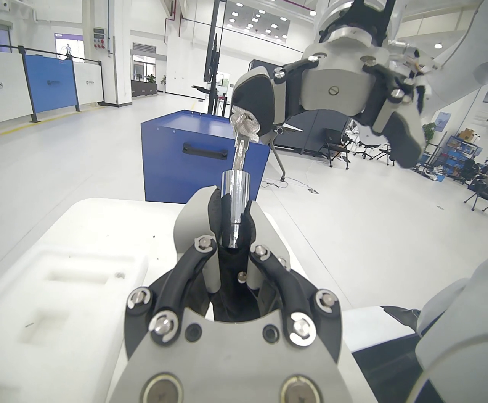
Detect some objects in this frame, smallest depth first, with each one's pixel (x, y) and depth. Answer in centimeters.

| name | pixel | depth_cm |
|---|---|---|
| blue metal cabinet | [184, 152] | 56.3 |
| blue partition panel | [51, 80] | 312.3 |
| white partition panel | [88, 76] | 415.6 |
| black chair | [333, 142] | 425.0 |

